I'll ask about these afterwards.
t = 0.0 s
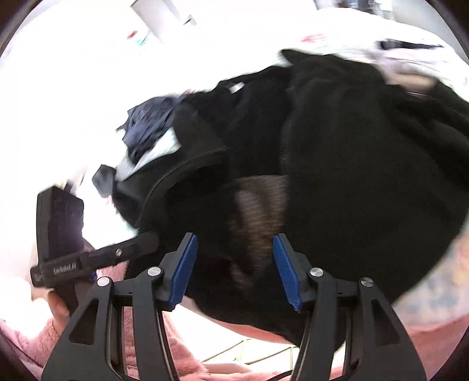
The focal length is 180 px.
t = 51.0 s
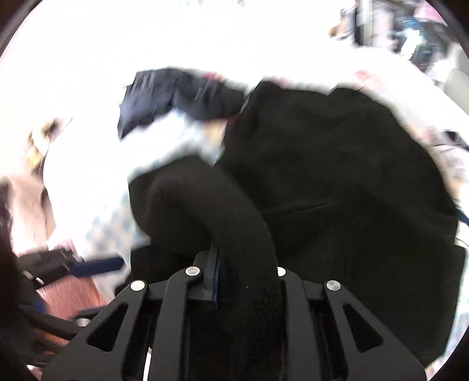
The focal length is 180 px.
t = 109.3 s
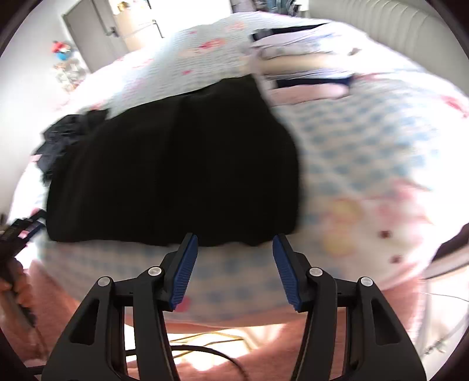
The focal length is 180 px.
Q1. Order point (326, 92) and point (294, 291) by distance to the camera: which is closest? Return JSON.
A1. {"value": "point (294, 291)"}

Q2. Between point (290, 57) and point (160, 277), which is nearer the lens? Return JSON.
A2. {"value": "point (160, 277)"}

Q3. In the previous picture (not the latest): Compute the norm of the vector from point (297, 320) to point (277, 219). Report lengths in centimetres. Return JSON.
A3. {"value_cm": 11.1}

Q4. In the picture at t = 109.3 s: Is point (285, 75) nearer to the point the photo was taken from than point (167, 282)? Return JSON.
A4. {"value": false}

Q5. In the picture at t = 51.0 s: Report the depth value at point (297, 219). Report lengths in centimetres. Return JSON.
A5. {"value_cm": 15.9}

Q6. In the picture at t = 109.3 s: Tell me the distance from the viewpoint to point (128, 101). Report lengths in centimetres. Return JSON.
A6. {"value_cm": 48.3}

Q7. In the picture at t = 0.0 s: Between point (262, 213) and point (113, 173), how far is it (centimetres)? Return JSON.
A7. {"value_cm": 49.9}

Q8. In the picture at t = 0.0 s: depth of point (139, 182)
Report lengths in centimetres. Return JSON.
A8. {"value_cm": 38.3}

